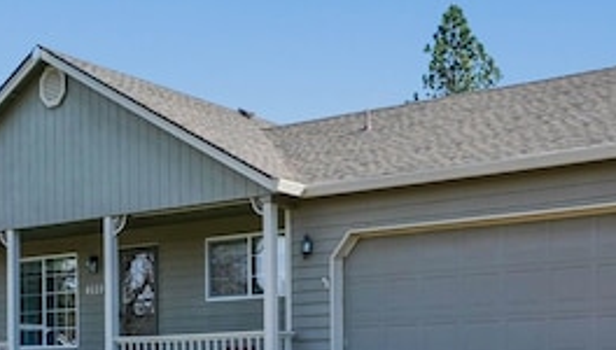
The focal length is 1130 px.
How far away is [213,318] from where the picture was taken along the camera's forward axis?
16.8 metres

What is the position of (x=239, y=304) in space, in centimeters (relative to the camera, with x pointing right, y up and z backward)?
(-100, -190, -1654)

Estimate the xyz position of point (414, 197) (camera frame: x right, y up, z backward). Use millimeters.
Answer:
(1293, -270, -13623)

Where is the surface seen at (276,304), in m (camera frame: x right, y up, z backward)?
(-0.40, -1.67, -14.51)

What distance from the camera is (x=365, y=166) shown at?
47.3 ft

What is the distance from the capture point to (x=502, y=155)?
12868 millimetres

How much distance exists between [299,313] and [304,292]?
0.28 meters

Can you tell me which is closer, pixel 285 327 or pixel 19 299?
pixel 285 327

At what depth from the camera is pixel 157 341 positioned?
15.8m

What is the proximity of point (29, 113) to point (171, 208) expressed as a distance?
330cm

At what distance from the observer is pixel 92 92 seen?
1649 cm

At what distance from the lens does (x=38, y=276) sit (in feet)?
64.1

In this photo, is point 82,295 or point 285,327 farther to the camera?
point 82,295

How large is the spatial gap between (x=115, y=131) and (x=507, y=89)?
5627 mm

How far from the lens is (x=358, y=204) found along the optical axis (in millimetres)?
14171

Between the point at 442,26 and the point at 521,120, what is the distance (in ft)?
76.5

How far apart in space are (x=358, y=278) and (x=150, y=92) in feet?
15.2

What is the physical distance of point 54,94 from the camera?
16917mm

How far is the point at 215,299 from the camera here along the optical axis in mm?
16850

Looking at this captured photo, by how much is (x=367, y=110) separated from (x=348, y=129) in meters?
0.74
